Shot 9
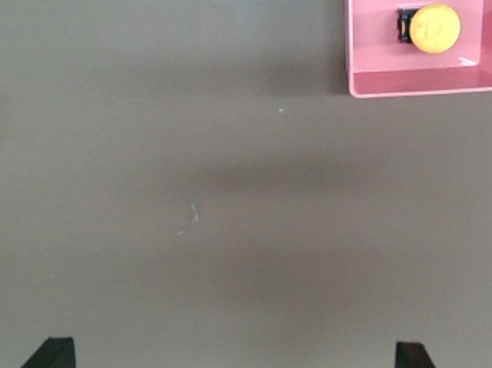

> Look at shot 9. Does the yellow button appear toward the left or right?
right
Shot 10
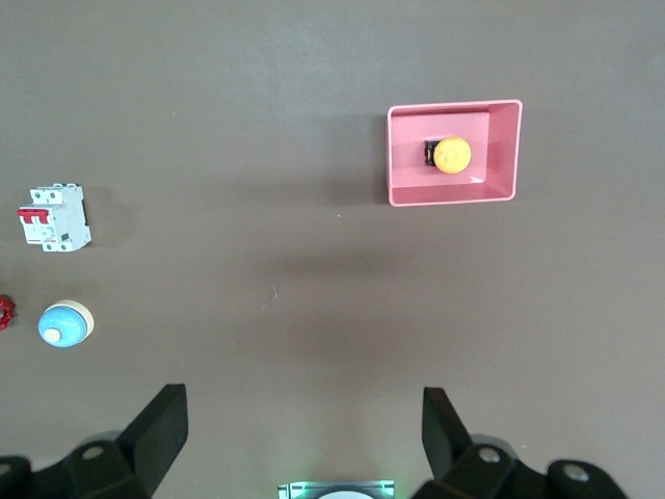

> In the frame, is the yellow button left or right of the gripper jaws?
right
